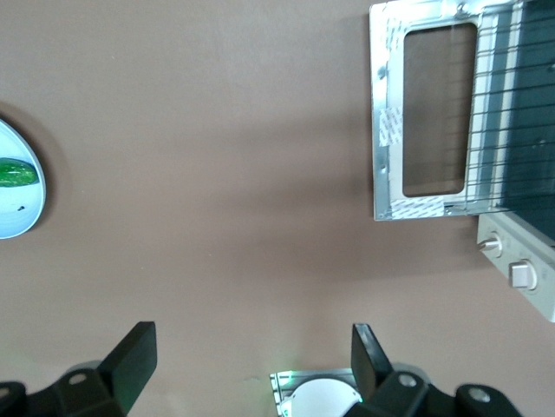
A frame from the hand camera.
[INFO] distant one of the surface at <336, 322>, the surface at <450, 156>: the surface at <336, 322>
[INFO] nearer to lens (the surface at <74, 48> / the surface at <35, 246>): the surface at <74, 48>
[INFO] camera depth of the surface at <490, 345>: 633 millimetres
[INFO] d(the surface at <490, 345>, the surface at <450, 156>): 390 millimetres
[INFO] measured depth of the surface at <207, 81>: 480 millimetres
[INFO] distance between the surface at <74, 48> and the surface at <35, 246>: 358 millimetres
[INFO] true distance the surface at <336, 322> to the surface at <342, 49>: 469 millimetres
